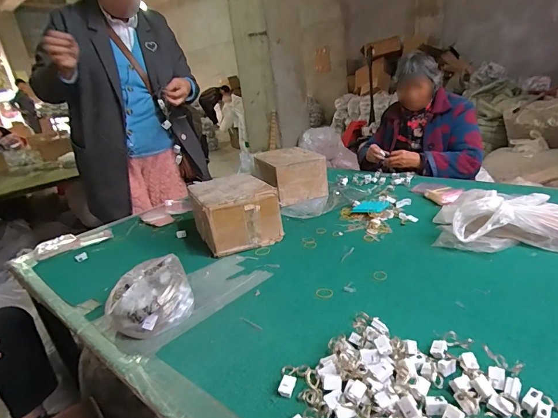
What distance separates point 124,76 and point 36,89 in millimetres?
252

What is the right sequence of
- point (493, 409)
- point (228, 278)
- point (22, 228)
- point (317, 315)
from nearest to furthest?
1. point (493, 409)
2. point (317, 315)
3. point (228, 278)
4. point (22, 228)

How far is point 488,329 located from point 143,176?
126.6 centimetres

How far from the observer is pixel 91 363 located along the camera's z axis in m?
1.182

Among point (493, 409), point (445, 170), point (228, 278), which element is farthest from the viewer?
point (445, 170)

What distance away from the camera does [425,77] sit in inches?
56.10

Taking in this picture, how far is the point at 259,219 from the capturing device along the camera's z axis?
0.960 metres

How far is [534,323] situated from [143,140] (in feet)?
4.226

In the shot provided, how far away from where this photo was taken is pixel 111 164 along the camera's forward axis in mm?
1423

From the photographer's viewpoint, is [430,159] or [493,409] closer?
[493,409]

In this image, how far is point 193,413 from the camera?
0.515 meters

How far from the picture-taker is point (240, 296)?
2.529 ft

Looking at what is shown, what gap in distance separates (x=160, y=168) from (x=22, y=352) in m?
0.740

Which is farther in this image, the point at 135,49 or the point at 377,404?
the point at 135,49

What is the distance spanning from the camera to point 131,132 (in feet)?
4.179

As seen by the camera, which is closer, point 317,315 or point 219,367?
point 219,367

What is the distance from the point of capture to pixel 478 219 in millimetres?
821

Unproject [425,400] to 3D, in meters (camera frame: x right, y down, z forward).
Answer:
(0.191, 0.249, 0.443)

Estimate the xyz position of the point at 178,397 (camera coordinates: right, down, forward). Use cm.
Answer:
(-15.1, 28.7, 54.5)

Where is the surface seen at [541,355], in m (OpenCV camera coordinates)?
(0.392, 0.220, 0.496)

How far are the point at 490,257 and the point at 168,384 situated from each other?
27.70 inches

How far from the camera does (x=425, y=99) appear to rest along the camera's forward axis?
1473 mm

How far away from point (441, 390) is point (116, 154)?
134.4cm
